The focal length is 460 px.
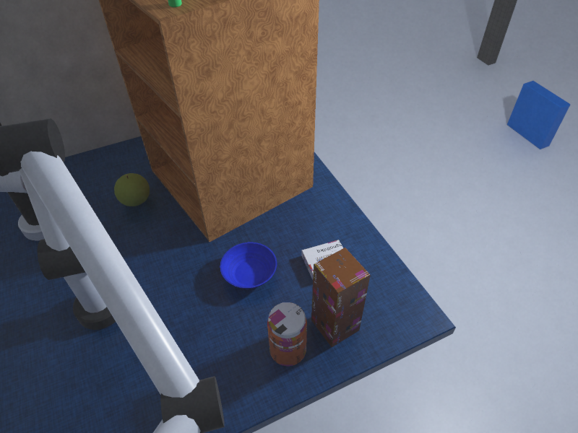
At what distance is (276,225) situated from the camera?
1.11 metres

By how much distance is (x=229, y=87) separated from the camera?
2.775 ft

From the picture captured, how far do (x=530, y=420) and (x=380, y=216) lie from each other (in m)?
1.11

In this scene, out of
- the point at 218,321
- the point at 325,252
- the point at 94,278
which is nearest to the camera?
the point at 94,278

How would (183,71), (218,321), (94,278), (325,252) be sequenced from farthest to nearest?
(325,252) → (218,321) → (183,71) → (94,278)

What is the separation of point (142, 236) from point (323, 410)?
3.459ft

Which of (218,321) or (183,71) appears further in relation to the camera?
(218,321)

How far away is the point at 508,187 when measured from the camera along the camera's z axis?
8.321ft

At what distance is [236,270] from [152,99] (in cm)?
46.5

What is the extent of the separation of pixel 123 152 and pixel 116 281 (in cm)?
71.1

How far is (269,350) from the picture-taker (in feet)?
2.88

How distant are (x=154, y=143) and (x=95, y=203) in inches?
8.47

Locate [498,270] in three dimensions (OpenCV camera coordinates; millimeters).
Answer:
(983, 253, 2162)

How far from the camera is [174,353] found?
686 millimetres

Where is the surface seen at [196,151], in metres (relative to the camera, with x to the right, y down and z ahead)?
(-0.178, -0.125, 0.891)

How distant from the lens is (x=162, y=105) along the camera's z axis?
1138 mm

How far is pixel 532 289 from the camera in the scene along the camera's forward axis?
208.9 centimetres

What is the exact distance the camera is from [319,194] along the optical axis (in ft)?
3.88

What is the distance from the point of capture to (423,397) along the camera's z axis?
5.795 feet

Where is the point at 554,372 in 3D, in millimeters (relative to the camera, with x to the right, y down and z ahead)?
(1054, 618, 1826)

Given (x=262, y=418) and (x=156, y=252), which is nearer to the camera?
(x=262, y=418)

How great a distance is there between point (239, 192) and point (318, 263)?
1.055ft
